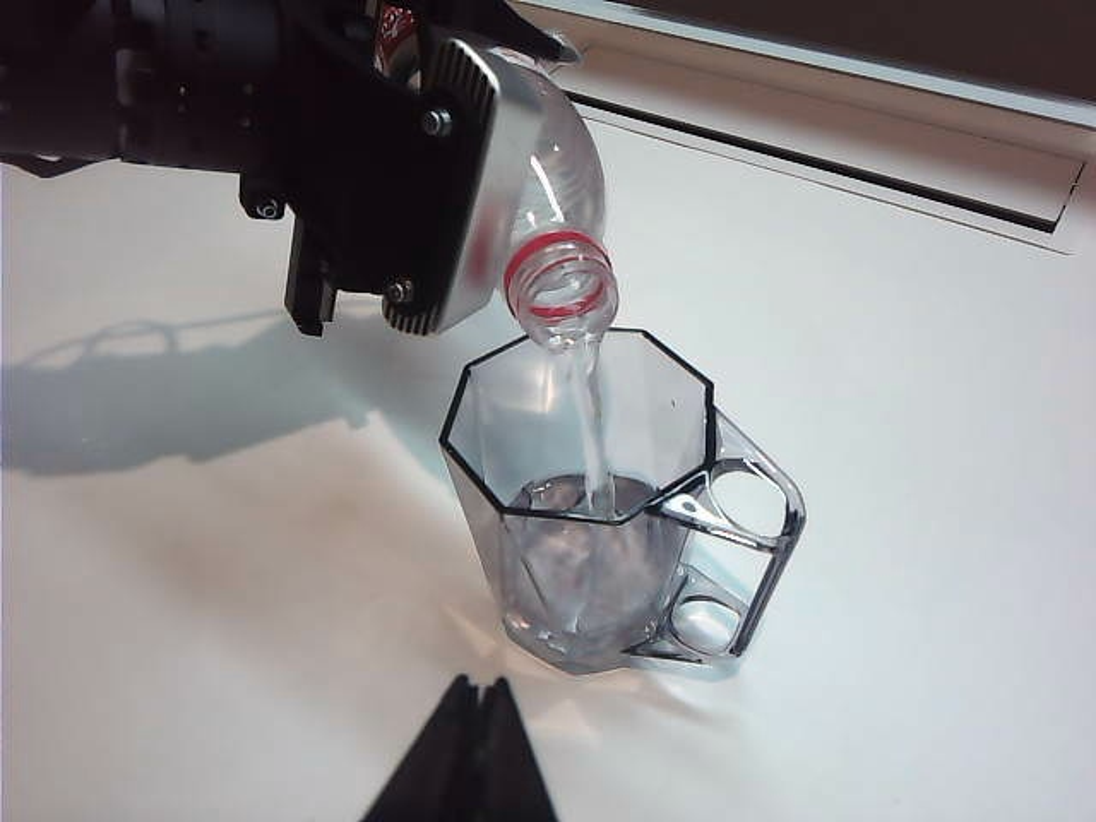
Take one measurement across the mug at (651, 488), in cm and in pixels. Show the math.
Physical size ~ 8.9 cm
Edges: (476, 550), (761, 450)
Apparent size = sqrt((761 - 476)**2 + (550 - 450)**2) = 302 px
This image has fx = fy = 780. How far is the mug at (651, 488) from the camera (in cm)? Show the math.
Distance = focal length * physical size / apparent size = 780 * 8.9 / 302 = 23.0 cm
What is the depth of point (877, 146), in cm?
51.2
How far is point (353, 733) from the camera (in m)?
0.262
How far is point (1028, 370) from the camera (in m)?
0.366
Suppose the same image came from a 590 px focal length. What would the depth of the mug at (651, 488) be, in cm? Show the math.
Distance = focal length * physical size / apparent size = 590 * 8.9 / 302 = 17.4 cm
